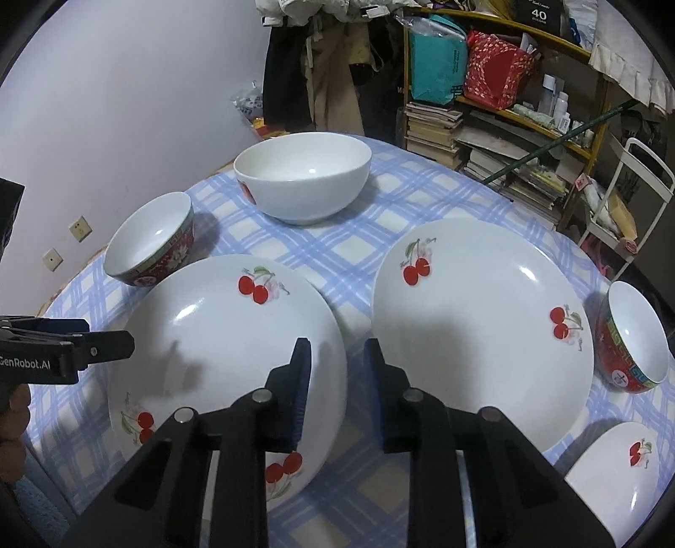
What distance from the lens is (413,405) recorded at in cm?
7.0

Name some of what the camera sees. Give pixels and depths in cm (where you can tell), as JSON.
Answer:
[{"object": "large white bowl", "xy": [304, 181], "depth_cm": 19.0}, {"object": "white rack", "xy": [647, 173]}, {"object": "blue checked cloth", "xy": [350, 243], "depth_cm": 23.2}]

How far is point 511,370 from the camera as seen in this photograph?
14.8 cm

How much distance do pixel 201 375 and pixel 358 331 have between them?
12.0 cm

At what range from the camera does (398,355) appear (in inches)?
6.06

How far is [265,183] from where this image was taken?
0.19 metres

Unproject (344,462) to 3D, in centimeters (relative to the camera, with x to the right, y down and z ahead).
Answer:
(0.5, 10.8, 12.6)

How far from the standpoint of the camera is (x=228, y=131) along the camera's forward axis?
93.3 cm

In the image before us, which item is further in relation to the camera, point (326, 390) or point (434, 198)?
point (434, 198)

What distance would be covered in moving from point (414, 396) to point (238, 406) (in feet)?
0.18

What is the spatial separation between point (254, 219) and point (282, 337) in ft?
0.47

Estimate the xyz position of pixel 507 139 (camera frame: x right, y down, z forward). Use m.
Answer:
(0.584, -0.477, 0.652)

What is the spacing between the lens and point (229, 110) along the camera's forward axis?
86.6 centimetres

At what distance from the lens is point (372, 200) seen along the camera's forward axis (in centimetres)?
27.2

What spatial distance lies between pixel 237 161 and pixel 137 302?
17.8 centimetres

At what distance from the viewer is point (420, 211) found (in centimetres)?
25.2

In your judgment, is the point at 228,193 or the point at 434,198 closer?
the point at 434,198

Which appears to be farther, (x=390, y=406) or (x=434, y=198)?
(x=434, y=198)
